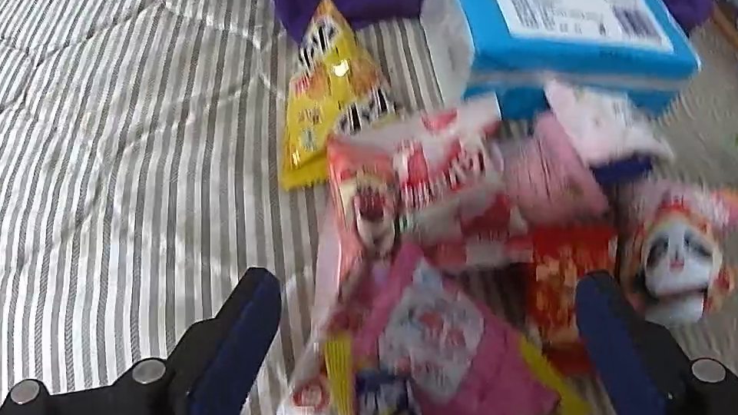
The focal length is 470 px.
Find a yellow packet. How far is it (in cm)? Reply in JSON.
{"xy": [329, 87], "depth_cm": 20.0}
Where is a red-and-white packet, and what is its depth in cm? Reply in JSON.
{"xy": [429, 179], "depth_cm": 19.5}
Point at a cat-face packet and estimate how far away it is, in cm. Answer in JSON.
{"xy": [675, 256], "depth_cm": 17.8}
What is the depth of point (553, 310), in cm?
17.7
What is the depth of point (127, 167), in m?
0.192
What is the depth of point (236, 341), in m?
0.081
